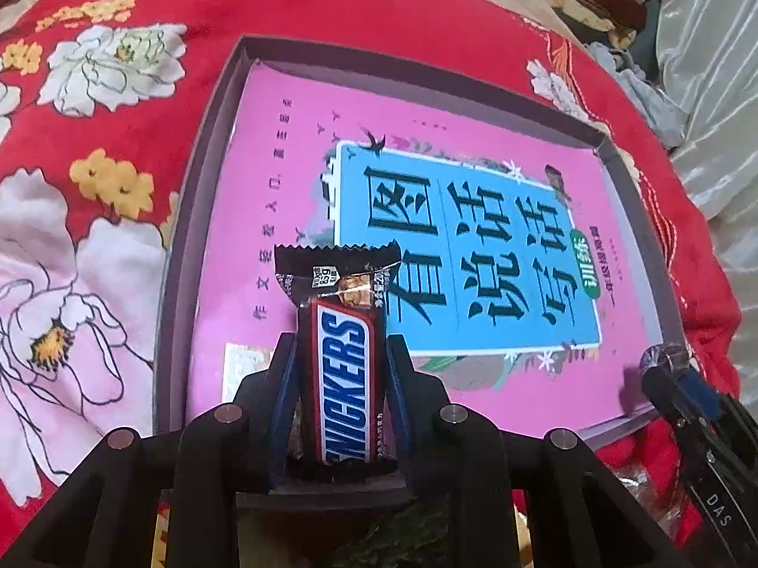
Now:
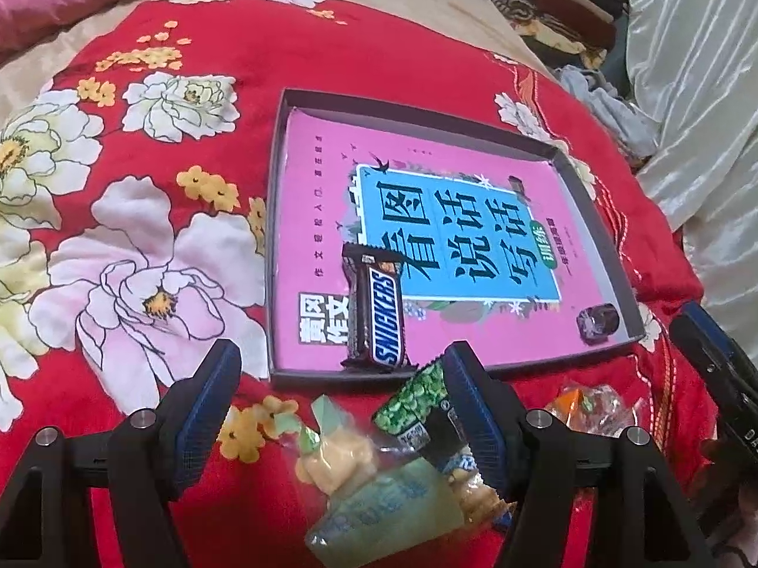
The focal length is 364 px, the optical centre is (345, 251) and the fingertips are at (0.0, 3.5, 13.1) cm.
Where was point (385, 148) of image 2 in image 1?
[381, 119]
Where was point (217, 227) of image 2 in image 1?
[118, 240]
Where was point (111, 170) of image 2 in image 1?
[8, 160]
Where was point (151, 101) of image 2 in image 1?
[72, 63]
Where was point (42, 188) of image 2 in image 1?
out of view
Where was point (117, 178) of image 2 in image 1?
[10, 172]
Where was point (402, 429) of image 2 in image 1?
out of view
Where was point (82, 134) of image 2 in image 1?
out of view
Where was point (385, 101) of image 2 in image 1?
[386, 55]
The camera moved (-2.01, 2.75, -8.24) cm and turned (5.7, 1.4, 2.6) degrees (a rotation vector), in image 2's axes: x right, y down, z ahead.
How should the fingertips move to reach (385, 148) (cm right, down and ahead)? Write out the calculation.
In image 1: (381, 119)
Lens distortion: small
Without the rotation = (381, 119) rotated by (-5.7, -1.4, -2.6) degrees = (366, 158)
Parallax in x = 366 - 385 = -19 px
Pixels from centre = 366 - 345 = 21 px
Depth = (focal length * move right - pixels from centre * move ahead) / parallax = (364 * (-2.01) - 21 * (-8.24)) / (-19) = (-731.64 - (-173.04)) / (-19) = -558.6 / (-19) = 29.4 cm
Right of the camera: about 3.3 cm
Down from the camera: about -8.6 cm
Offset = (right, down, depth) - fingertips = (3.3, -8.6, 29.4) - (0.0, 3.5, 13.1) = (3.3, -12.1, 16.3) cm
Between the fingers? no
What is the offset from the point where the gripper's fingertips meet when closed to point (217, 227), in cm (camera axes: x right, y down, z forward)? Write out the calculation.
In image 1: (118, 240)
Lens distortion: too large to triangulate
Depth by eye: about 21.1 cm
Right of the camera: about -7.8 cm
Down from the camera: about -1.5 cm
Offset = (right, down, depth) - fingertips = (-7.8, -1.5, 21.1) - (0.0, 3.5, 13.1) = (-7.8, -5.0, 8.0) cm
Between the fingers? no
